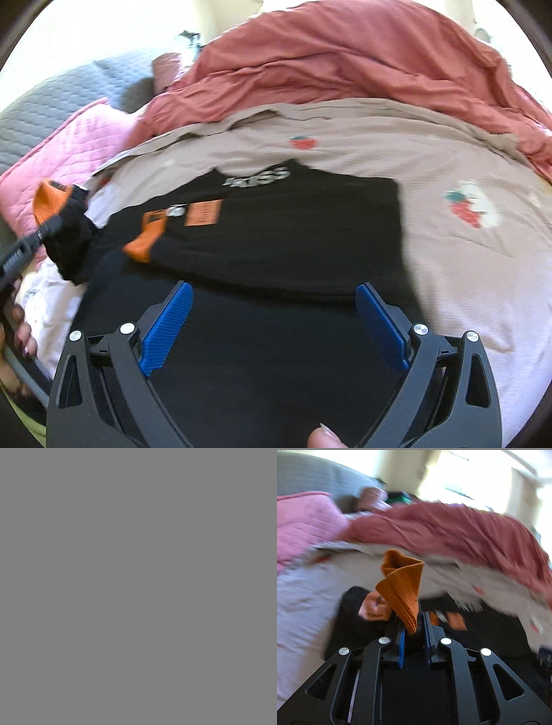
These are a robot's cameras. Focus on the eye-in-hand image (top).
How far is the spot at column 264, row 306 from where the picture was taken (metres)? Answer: about 0.174 m
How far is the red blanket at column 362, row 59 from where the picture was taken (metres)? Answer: about 0.364 m
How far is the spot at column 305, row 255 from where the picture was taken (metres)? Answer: about 0.202 m
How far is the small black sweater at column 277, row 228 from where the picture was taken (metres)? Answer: about 0.235 m
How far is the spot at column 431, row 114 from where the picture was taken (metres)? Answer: about 0.319 m
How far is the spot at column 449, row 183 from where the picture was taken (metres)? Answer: about 0.226 m
